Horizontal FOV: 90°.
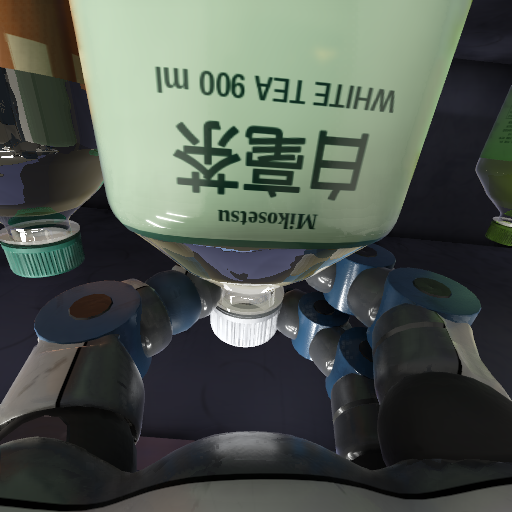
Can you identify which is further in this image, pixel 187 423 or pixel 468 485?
pixel 187 423

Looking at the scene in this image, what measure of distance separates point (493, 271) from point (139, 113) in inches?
20.78

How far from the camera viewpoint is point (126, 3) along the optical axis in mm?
39

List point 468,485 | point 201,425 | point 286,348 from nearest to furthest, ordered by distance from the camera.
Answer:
point 468,485
point 201,425
point 286,348

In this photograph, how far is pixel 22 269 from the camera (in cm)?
12.3

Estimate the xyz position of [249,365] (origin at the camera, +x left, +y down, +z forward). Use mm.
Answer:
(5, 84, 196)

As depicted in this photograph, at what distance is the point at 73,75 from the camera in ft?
0.288

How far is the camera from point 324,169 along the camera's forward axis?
5.1 cm

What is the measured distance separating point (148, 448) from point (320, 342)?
0.336 ft

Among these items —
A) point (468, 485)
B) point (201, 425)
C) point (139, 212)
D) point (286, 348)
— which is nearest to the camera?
point (468, 485)

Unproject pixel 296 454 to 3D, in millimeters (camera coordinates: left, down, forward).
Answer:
(-5, 26, 34)

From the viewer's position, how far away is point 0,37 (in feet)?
0.229

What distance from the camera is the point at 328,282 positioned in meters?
0.094

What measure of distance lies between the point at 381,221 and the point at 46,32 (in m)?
0.111

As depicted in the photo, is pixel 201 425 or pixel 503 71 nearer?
pixel 201 425

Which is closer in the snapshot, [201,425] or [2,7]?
[2,7]

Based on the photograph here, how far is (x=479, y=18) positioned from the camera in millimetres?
263

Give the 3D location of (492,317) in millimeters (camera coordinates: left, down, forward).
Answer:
(-263, 68, 284)

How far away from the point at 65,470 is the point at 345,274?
0.082m

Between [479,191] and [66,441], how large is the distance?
64.5cm

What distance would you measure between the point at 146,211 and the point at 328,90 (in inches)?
1.65

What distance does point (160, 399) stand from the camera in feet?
0.542

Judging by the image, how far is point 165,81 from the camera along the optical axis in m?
0.043
